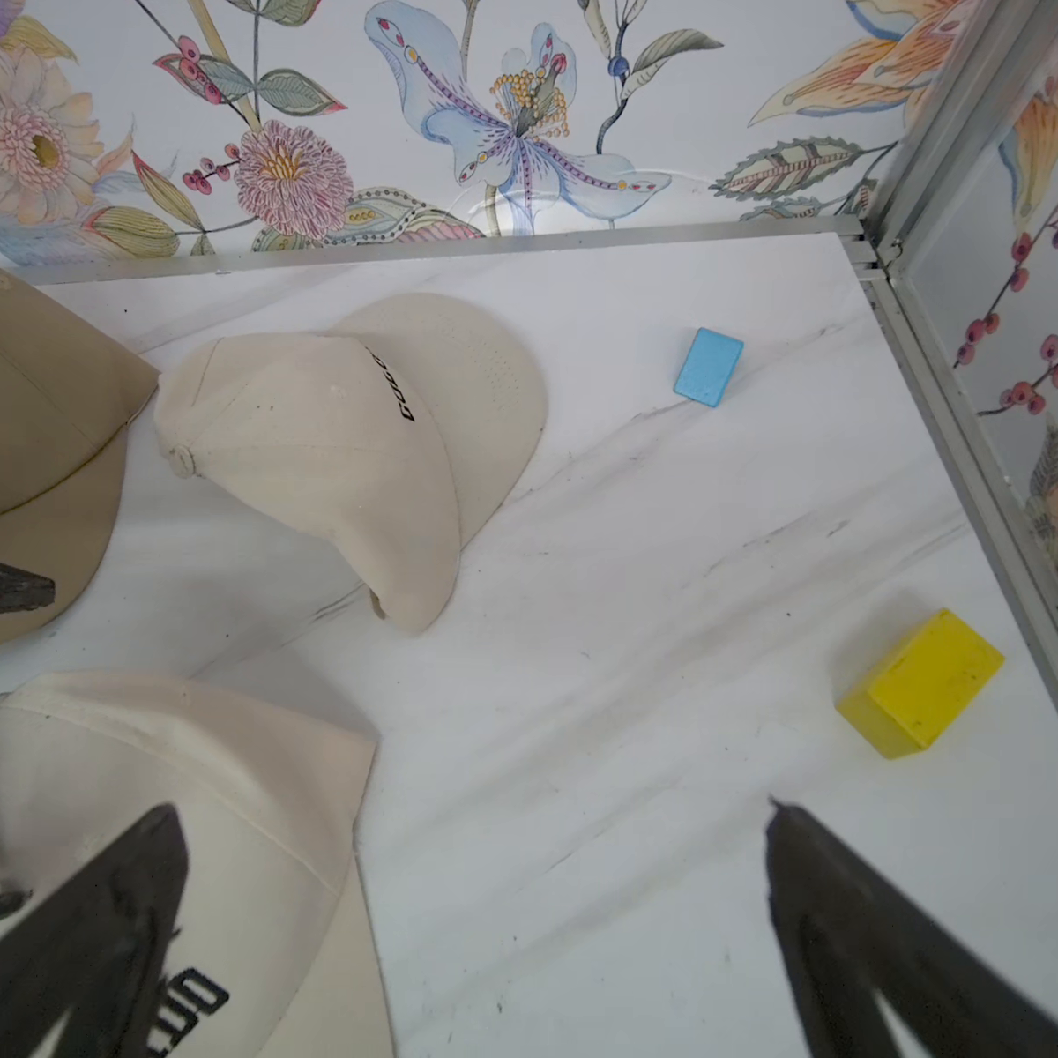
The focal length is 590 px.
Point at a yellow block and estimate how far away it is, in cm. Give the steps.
Position in the image: (935, 670)
Edges: (868, 739), (975, 632)
Apparent span = sqrt((975 - 868)^2 + (739 - 632)^2) = 151 px
Actual span ≈ 6.6 cm
Depth = focal length * actual span / apparent span = 590 * 6.6 / 151 = 25.8 cm
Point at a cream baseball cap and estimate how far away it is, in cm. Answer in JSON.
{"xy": [89, 747], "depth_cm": 19.8}
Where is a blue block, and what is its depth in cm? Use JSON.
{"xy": [712, 358], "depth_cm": 36.6}
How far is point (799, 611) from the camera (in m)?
0.309
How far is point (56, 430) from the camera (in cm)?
35.6
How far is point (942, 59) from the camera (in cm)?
39.5
